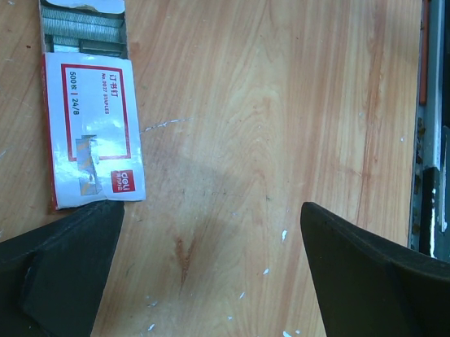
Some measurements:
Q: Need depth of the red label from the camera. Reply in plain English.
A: The red label is at a depth of 14.3 cm.
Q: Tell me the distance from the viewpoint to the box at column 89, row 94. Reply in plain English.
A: Measured from the camera, the box is 14.0 cm away.
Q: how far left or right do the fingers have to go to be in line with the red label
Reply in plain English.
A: Laterally, the red label lies away from the gripper tips by 3.9 cm to the left.
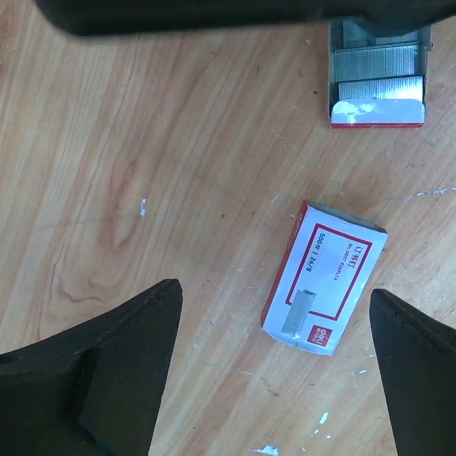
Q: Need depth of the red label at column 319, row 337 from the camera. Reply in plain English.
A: The red label at column 319, row 337 is at a depth of 19.1 cm.
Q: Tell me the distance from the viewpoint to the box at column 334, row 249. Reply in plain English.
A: Measured from the camera, the box at column 334, row 249 is 17.5 cm away.
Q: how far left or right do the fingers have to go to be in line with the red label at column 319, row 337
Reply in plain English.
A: Laterally, the red label at column 319, row 337 lies away from the gripper tips by 2.2 cm to the right.
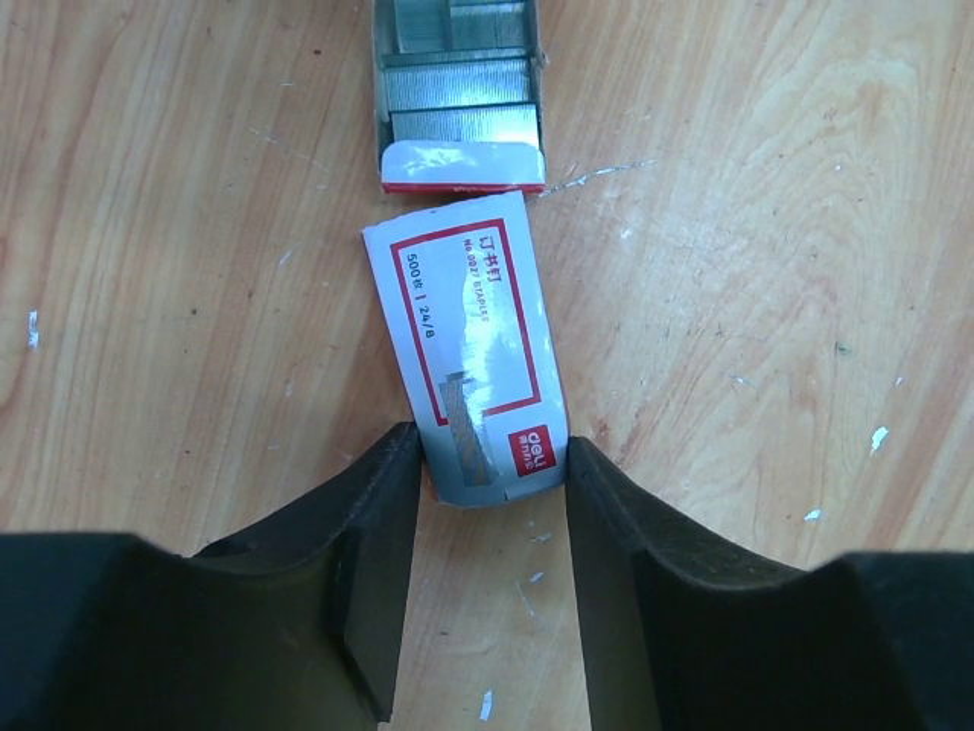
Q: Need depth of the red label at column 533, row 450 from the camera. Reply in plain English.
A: The red label at column 533, row 450 is at a depth of 13.9 cm.
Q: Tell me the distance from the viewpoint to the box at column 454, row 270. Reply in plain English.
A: Measured from the camera, the box at column 454, row 270 is 13.4 cm away.
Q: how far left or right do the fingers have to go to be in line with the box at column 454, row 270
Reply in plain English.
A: Laterally, the box at column 454, row 270 lies away from the gripper tips by 0.9 cm to the left.
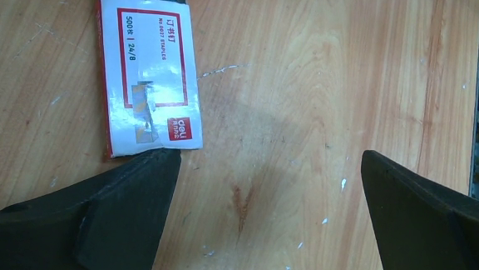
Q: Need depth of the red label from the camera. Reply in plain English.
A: The red label is at a depth of 14.3 cm.
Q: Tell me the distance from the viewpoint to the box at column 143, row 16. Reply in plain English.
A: Measured from the camera, the box is 14.1 cm away.
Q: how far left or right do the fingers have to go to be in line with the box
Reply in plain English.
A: Laterally, the box lies away from the gripper tips by 5.4 cm to the left.
